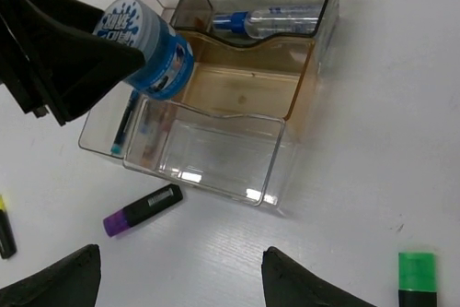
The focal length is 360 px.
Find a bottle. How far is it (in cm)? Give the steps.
Pixel: (129, 23)
Endpoints: (104, 13), (183, 87)
Size in the image = sqrt((183 - 104)^2 + (87 - 13)^2) = 108 px
True size ≈ 9.1 cm
Depth = focal length * true size / size in the image = 360 * 9.1 / 108 = 30.3 cm
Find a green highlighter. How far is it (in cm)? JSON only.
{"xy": [418, 286], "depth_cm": 29.4}
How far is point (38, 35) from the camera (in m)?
0.223
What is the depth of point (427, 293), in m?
0.291
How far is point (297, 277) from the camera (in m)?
0.106
